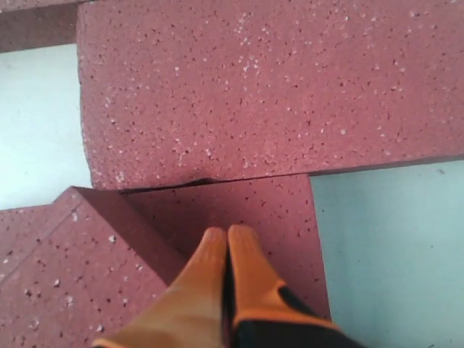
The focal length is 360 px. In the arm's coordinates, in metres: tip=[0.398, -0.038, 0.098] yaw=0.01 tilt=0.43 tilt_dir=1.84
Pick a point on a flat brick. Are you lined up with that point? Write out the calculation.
Flat brick: at (246, 206)
Going straight down, the gripper lands at: (242, 226)
Offset right in the picture ≈ 0.002 m
Offset up in the picture ≈ 0.010 m
Picture right, in the arm's axes = (cos(yaw), sin(yaw)) = (cos(0.01), sin(0.01)) = (1.000, 0.010)
Picture up, in the arm's axes = (-sin(yaw), cos(yaw)) = (-0.010, 1.000)
Move = offset right · picture right + offset up · picture up = 0.002 · (1.000, 0.010) + 0.010 · (-0.010, 1.000) = (0.002, 0.010) m
Goal = tip + move = (0.398, -0.038) + (0.002, 0.010) = (0.400, -0.028) m
Length of the move = √(0.002² + 0.010²) = 0.010 m
Lined up (within 0.02 m)? 0.010 < 0.02, so yes
